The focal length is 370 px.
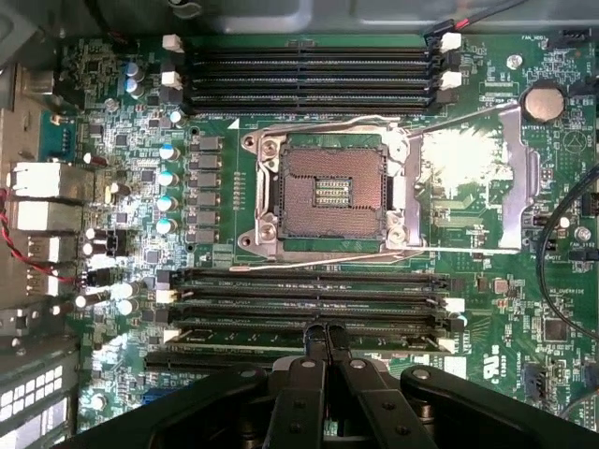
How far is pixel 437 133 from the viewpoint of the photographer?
0.201 metres

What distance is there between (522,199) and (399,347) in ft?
0.294

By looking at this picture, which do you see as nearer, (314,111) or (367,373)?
(367,373)

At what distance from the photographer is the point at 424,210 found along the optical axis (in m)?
0.201

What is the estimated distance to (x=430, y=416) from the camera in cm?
9.7

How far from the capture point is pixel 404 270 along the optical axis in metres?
0.200

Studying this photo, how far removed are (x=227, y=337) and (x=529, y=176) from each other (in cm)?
15.8

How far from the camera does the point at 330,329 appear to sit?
145 mm

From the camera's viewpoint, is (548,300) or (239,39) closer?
(548,300)

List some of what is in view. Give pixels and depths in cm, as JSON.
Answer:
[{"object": "processor socket", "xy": [323, 192], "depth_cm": 20.3}, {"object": "ram", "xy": [244, 335], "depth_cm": 19.7}]

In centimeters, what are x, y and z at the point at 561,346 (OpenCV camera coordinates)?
(13.9, 6.3, 19.3)

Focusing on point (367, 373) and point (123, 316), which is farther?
point (123, 316)

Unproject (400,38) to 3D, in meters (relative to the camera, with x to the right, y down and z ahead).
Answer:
(0.056, -0.106, 0.203)

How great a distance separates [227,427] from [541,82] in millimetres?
224

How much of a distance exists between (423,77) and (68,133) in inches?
7.97

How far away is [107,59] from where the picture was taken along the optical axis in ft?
0.706

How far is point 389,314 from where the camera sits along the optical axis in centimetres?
19.7

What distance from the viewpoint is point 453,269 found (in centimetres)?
19.9
